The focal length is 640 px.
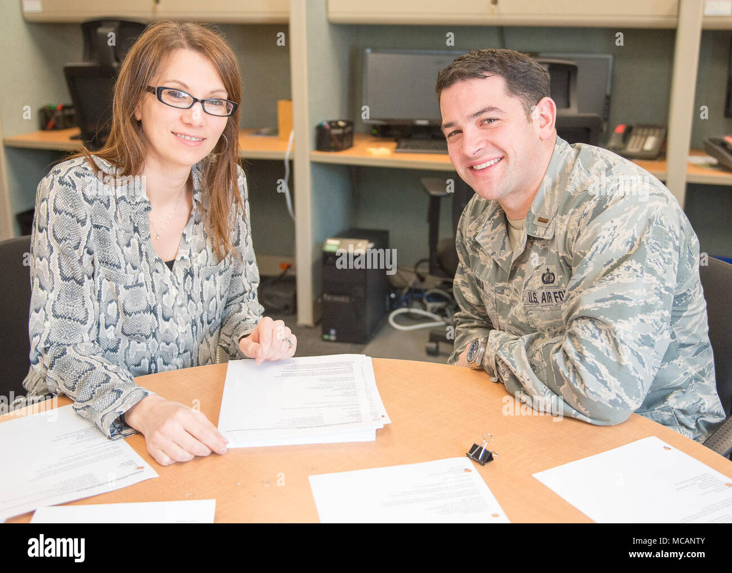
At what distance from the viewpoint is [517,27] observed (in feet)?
10.1

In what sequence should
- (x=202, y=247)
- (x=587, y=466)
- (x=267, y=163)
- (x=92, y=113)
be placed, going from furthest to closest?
(x=267, y=163) > (x=92, y=113) > (x=202, y=247) > (x=587, y=466)

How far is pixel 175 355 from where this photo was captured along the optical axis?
1.36 metres

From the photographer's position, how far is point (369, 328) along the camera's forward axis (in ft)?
9.89

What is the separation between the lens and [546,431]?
39.9 inches

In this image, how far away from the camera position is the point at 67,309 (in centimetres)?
115

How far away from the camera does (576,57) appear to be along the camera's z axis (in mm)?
2921

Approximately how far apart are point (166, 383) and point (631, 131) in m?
2.53

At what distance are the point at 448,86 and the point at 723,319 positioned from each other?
2.44 ft

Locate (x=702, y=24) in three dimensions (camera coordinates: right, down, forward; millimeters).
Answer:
(1317, -1026, 2489)

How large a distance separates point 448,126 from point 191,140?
54cm

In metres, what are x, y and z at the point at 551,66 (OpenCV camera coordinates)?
(0.77, -0.91, 2.62)

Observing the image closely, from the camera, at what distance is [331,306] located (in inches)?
116

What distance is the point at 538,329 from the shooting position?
51.1 inches

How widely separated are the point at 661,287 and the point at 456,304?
6.87 ft

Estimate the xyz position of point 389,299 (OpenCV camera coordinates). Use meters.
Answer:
(0.12, 0.07, 3.32)

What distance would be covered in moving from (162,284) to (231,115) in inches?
16.0

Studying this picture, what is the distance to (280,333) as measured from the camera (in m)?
1.22

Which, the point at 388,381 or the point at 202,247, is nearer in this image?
the point at 388,381

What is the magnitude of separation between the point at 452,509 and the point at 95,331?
2.51ft

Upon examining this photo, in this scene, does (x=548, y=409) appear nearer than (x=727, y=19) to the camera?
Yes

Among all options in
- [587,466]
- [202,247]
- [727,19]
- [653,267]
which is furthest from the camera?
[727,19]

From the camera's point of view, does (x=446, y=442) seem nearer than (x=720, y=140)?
Yes
